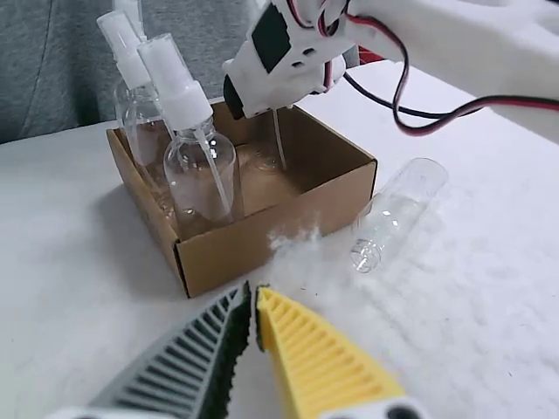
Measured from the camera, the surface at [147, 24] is 15.1 inches away.
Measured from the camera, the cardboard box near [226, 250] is 9.6 inches away.
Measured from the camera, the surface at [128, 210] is 12.8 inches away.
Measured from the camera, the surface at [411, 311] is 9.6 inches away.
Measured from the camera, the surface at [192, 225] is 9.3 inches away.
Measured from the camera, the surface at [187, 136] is 7.8 inches away.
